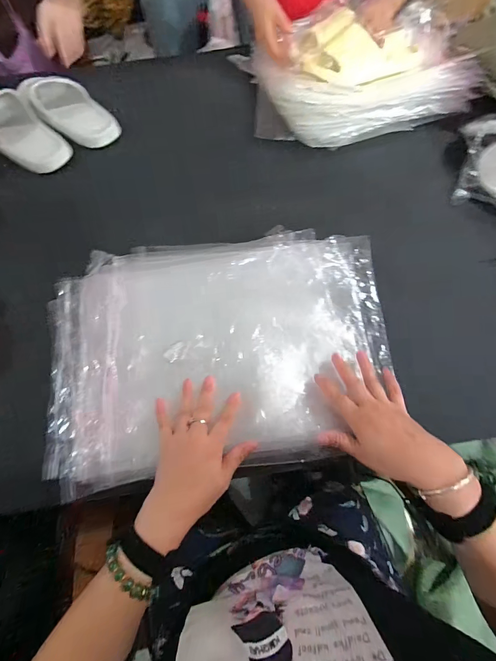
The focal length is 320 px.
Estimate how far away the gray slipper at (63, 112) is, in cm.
69.9
